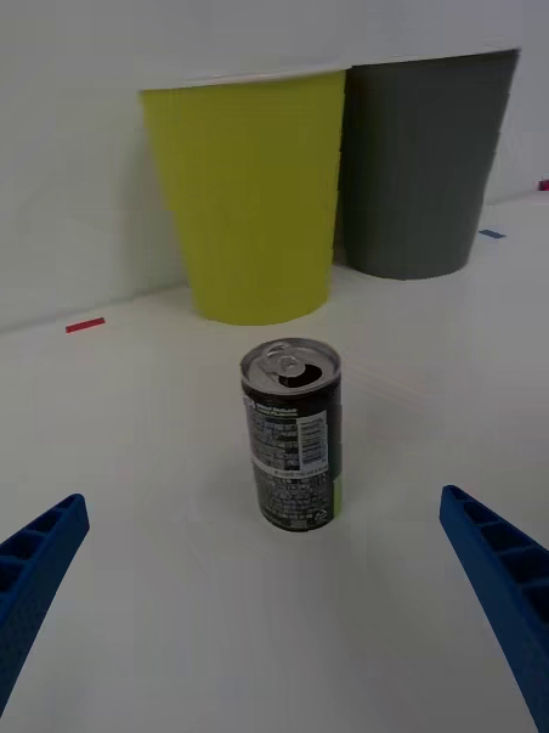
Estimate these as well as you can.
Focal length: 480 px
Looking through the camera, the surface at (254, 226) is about 45 centimetres away.
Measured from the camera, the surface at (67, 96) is 48 centimetres away.
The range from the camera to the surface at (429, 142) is 48 centimetres.
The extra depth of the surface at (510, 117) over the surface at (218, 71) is 20 centimetres.
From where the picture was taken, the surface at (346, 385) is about 40 centimetres away.
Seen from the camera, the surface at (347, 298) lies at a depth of 55 centimetres.
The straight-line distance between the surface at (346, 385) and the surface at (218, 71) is 39 centimetres.
